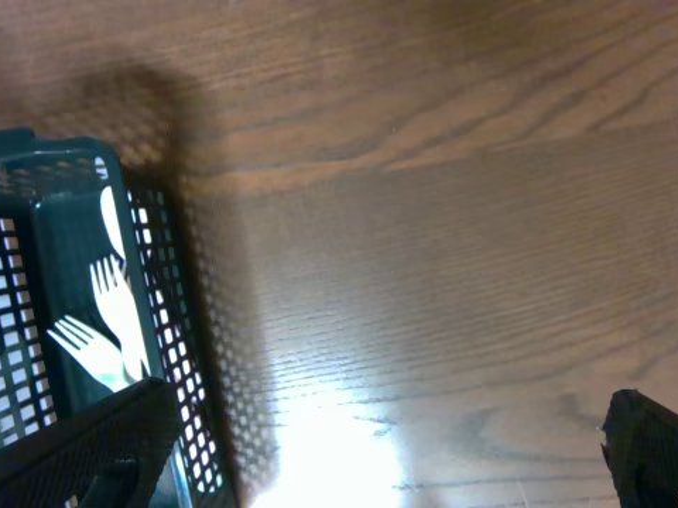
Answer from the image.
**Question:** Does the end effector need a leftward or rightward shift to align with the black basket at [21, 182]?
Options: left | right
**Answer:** left

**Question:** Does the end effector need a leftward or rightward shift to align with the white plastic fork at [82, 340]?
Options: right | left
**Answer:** left

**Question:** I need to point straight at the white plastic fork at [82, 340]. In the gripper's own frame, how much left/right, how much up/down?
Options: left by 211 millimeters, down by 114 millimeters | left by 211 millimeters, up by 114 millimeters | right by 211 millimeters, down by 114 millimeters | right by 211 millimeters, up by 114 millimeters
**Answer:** left by 211 millimeters, down by 114 millimeters

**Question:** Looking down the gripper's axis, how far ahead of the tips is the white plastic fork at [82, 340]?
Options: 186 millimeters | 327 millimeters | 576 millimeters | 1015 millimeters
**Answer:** 186 millimeters

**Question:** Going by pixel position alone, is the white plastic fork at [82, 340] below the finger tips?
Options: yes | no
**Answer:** no

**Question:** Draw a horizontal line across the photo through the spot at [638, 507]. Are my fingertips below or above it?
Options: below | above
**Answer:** above

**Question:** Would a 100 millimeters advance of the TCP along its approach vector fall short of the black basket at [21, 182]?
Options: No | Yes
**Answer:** Yes

